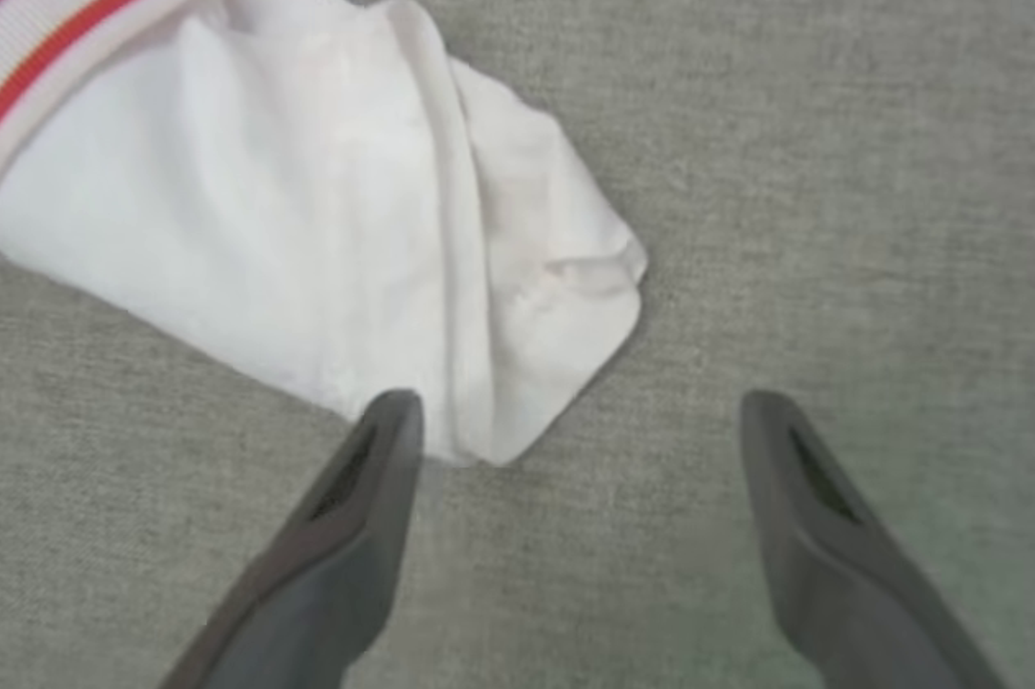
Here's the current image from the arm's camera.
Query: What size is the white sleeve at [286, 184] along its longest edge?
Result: 9.1 centimeters
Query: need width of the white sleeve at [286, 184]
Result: 6.4 centimeters
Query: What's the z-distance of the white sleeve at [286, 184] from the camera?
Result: 12.2 centimeters
